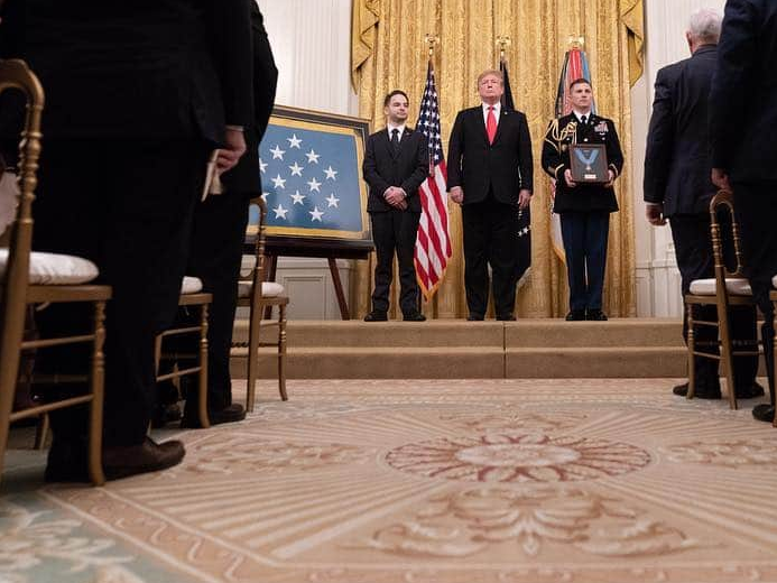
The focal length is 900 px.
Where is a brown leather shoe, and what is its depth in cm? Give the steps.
Location: (141, 457)
Endpoints: (102, 465), (184, 450)
Size in the image = sqrt((184 - 102)^2 + (465 - 450)^2) = 83 px
Physical size: about 22.3 cm
Distance = focal length * physical size / size in the image = 900 * 22.3 / 83 = 241.8 cm
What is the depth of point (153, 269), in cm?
237.3
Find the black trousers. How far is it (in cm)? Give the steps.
Location: (129, 258)
Endpoints: (109, 444), (123, 139)
Size in the image = sqrt((123 - 109)^2 + (444 - 139)^2) = 305 px
Physical size: about 80.2 cm
Distance = focal length * physical size / size in the image = 900 * 80.2 / 305 = 236.7 cm
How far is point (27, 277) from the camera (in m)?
2.045
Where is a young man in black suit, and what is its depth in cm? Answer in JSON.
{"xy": [775, 132], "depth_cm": 320.4}
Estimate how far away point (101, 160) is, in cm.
236.1
